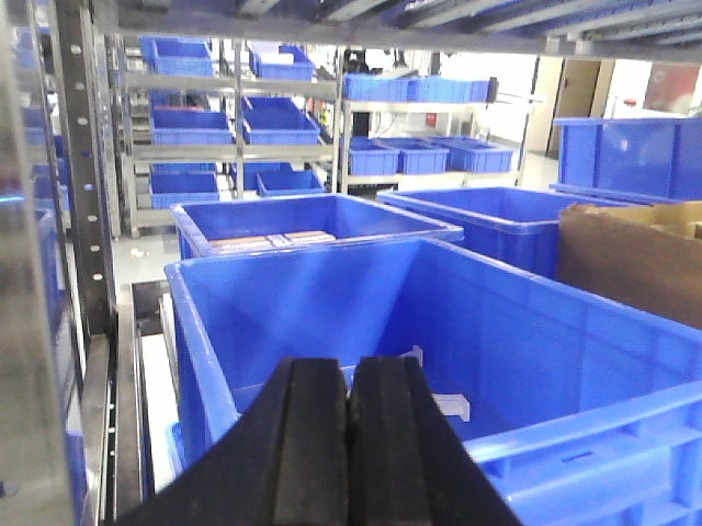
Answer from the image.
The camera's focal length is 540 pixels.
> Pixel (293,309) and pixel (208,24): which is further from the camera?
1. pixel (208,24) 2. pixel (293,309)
1.
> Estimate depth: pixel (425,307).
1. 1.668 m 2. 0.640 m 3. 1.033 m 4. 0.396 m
2.
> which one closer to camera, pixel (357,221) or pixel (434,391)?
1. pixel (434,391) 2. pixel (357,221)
1.
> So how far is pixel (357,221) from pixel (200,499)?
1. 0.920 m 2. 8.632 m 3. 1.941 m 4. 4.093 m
1.
